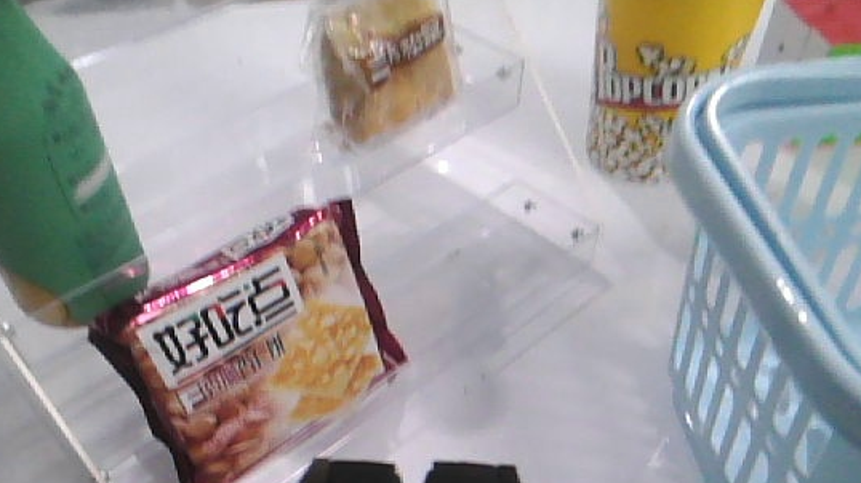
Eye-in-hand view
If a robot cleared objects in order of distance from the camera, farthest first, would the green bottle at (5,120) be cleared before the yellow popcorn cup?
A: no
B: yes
A
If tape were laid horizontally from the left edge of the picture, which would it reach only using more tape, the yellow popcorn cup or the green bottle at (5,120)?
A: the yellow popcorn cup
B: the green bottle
A
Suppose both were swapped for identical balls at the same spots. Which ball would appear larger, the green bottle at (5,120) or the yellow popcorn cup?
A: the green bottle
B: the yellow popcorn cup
A
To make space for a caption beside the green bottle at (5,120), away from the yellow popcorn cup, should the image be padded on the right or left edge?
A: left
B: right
A
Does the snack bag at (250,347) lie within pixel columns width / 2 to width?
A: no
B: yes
A
